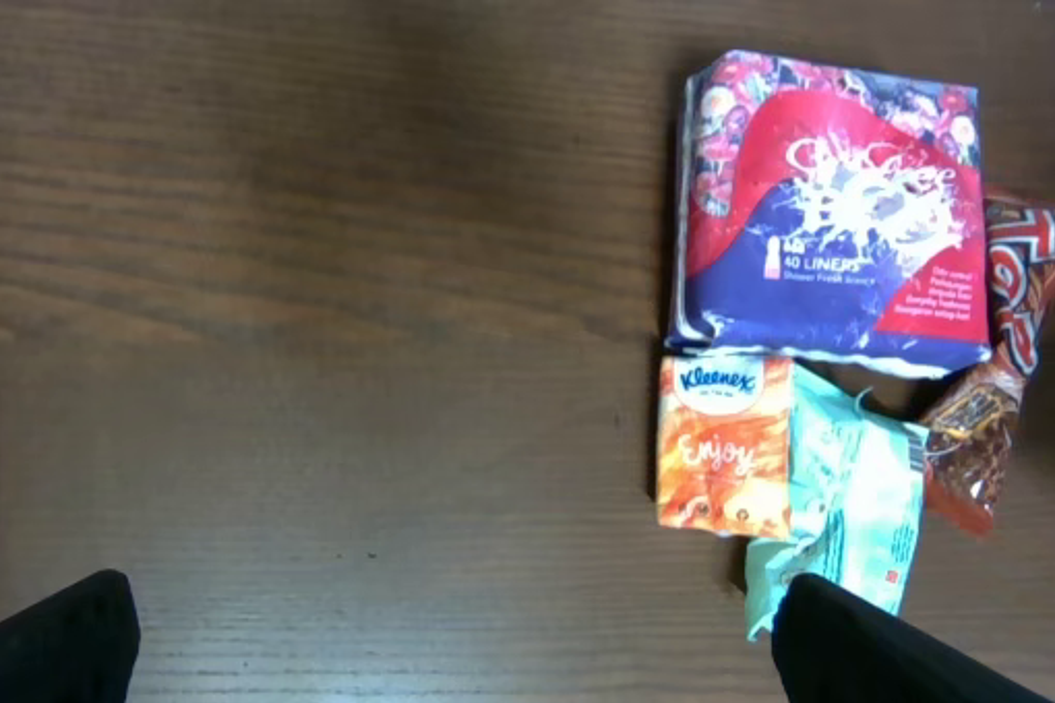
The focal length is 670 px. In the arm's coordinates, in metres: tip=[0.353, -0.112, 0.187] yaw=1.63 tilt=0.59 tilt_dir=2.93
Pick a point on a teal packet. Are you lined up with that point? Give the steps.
Teal packet: at (857, 451)
Where the gripper would land: (366, 503)
Gap right in the picture ≈ 0.205 m
Gap up in the picture ≈ 0.024 m
Picture right, in the arm's axes = (cos(yaw), sin(yaw)) = (cos(1.63), sin(1.63)) = (-0.059, 0.998)
Picture up, in the arm's axes = (-sin(yaw), cos(yaw)) = (-0.998, -0.059)
Move = gap right × picture right + gap up × picture up = 0.205 × (-0.059, 0.998) + 0.024 × (-0.998, -0.059) = (-0.036, 0.203) m
Goal = tip + move = (0.353, -0.112) + (-0.036, 0.203) = (0.317, 0.091) m
Length of the move = √((-0.036)² + 0.203²) = 0.206 m
Lined up (within 0.02 m)? 0.206 ≥ 0.02, so no
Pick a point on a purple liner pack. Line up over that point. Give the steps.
Purple liner pack: at (830, 209)
Where the gripper would land: (366, 503)
Gap right in the picture ≈ 0.174 m
Gap up in the picture ≈ 0.119 m
Picture right, in the arm's axes = (cos(yaw), sin(yaw)) = (cos(1.63), sin(1.63)) = (-0.059, 0.998)
Picture up, in the arm's axes = (-sin(yaw), cos(yaw)) = (-0.998, -0.059)
Move = gap right × picture right + gap up × picture up = 0.174 × (-0.059, 0.998) + 0.119 × (-0.998, -0.059) = (-0.129, 0.167) m
Goal = tip + move = (0.353, -0.112) + (-0.129, 0.167) = (0.224, 0.055) m
Length of the move = √((-0.129)² + 0.167²) = 0.211 m
Lined up already (within 0.02 m)? 0.211 ≥ 0.02, so no
